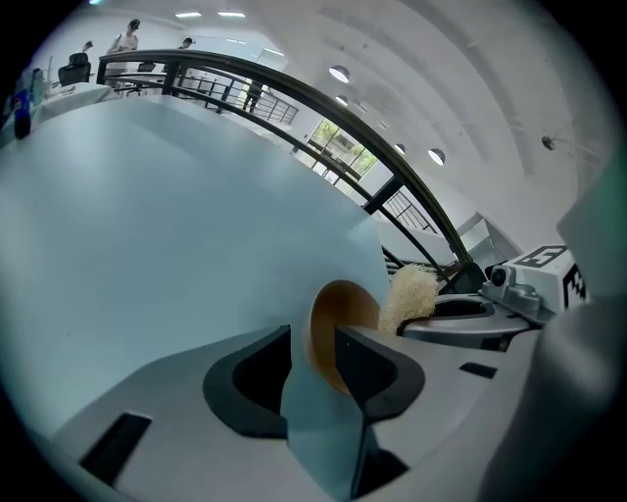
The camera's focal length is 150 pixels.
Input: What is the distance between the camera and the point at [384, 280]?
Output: 0.344 m
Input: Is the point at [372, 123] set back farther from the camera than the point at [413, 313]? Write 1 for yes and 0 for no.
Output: 1
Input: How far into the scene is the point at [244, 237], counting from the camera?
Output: 0.188 m
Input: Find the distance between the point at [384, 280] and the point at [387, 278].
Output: 0.022 m
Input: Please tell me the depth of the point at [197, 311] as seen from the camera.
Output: 0.110 m
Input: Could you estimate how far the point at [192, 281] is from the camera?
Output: 0.121 m
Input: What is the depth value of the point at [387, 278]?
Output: 0.359 m
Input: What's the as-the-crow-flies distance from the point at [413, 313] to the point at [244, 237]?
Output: 0.204 m
